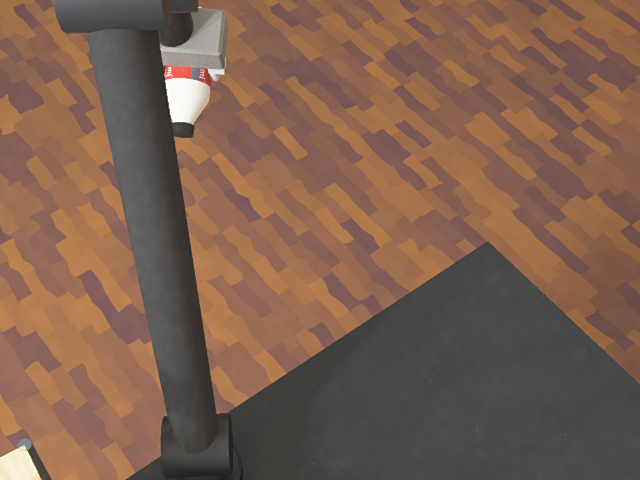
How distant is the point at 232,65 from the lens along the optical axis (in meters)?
3.007

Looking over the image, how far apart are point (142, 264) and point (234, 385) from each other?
1441 mm

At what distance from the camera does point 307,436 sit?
4.382 ft

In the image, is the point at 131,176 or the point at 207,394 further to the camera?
the point at 207,394

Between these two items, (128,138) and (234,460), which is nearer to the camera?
(128,138)

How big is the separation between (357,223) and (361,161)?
0.701ft

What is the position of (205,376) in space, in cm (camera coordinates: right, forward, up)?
(-12.5, 110.9, -14.9)

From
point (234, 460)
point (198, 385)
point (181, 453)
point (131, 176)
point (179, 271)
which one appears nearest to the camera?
point (131, 176)

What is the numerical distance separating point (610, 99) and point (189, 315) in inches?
85.32

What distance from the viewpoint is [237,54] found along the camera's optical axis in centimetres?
303.5

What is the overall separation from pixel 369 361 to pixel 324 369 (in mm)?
63

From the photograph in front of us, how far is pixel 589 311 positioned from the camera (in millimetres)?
2484

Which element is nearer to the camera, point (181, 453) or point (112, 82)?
point (112, 82)

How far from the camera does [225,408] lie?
92.08 inches

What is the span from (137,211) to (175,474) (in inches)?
16.47

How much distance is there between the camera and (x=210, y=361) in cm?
241.3

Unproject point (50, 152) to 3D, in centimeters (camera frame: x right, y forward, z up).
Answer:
(-74.5, 281.1, 24.2)

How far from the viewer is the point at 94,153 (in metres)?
2.807

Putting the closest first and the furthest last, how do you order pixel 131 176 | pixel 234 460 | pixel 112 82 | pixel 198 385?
pixel 112 82 < pixel 131 176 < pixel 198 385 < pixel 234 460

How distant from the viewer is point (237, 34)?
3.087 meters

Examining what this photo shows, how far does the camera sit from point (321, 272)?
2.562 m

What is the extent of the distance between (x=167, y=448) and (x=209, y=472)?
5.9 cm

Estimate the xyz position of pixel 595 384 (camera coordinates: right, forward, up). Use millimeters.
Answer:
(373, 1377, -196)
